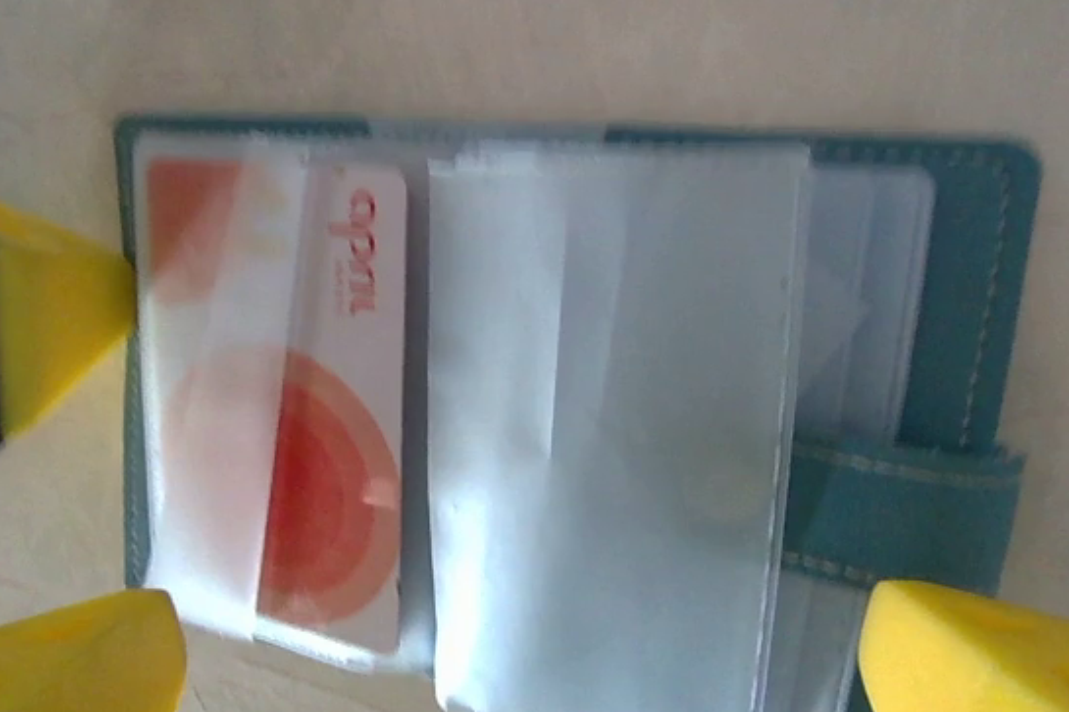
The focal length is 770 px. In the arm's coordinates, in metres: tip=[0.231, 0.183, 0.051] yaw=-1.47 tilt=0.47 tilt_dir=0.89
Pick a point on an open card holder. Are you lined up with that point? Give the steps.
Open card holder: pixel (958, 314)
Where the gripper would land: (575, 545)
Gap right in the image ≈ 0.052 m
Gap up in the image ≈ 0.034 m
Image right, in the arm's axes = (cos(yaw), sin(yaw)) = (cos(-1.47), sin(-1.47)) = (0.101, -0.995)
Image up, in the arm's axes = (-sin(yaw), cos(yaw)) = (0.995, 0.101)
Move = gap right × image right + gap up × image up = 0.052 × (0.101, -0.995) + 0.034 × (0.995, 0.101) = (0.039, -0.048) m
Target = tip + move = (0.231, 0.183) + (0.039, -0.048) = (0.270, 0.135) m
Length of the move = √(0.039² + (-0.048)²) = 0.062 m
Lined up (within 0.02 m)? 0.062 ≥ 0.02, so no
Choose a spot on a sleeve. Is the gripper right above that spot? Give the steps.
Sleeve: pixel (224, 373)
Where the gripper would land: (575, 545)
Gap right in the image ≈ -0.066 m
Gap up in the image ≈ 0.022 m
Image right, in the arm's axes = (cos(yaw), sin(yaw)) = (cos(-1.47), sin(-1.47)) = (0.101, -0.995)
Image up, in the arm's axes = (-sin(yaw), cos(yaw)) = (0.995, 0.101)
Move = gap right × image right + gap up × image up = -0.066 × (0.101, -0.995) + 0.022 × (0.995, 0.101) = (0.015, 0.068) m
Target = tip + move = (0.231, 0.183) + (0.015, 0.068) = (0.246, 0.251) m
Length of the move = √(0.015² + 0.068²) = 0.070 m
Lined up (within 0.02 m)? 0.070 ≥ 0.02, so no
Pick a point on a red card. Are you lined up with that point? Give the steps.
Red card: pixel (350, 510)
Where the gripper would land: (575, 545)
Gap right in the image ≈ -0.041 m
Gap up in the image ≈ -0.001 m
Image right, in the arm's axes = (cos(yaw), sin(yaw)) = (cos(-1.47), sin(-1.47)) = (0.101, -0.995)
Image up, in the arm's axes = (-sin(yaw), cos(yaw)) = (0.995, 0.101)
Move = gap right × image right + gap up × image up = -0.041 × (0.101, -0.995) + (-0.001) × (0.995, 0.101) = (-0.005, 0.041) m
Target = tip + move = (0.231, 0.183) + (-0.005, 0.041) = (0.226, 0.224) m
Length of the move = √((-0.005)² + 0.041²) = 0.041 m
Lined up (within 0.02 m)? 0.041 ≥ 0.02, so no
